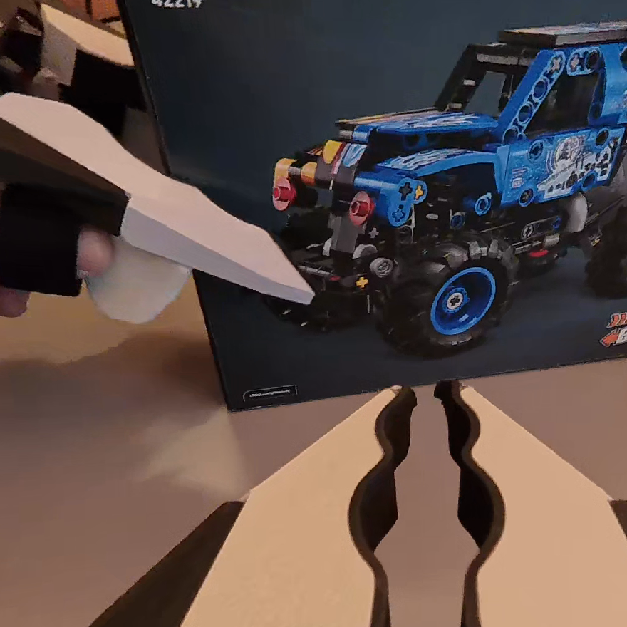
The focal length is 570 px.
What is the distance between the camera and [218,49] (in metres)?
0.191

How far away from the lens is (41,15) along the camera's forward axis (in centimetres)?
25.0

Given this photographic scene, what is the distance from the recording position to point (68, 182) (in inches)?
7.47

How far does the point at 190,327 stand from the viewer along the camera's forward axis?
0.331 m

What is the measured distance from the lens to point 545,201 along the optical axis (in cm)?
23.3

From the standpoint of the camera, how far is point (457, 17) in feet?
0.630

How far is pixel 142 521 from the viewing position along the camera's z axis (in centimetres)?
23.7

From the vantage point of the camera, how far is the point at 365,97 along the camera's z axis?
20.2cm

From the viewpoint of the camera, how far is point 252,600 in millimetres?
73
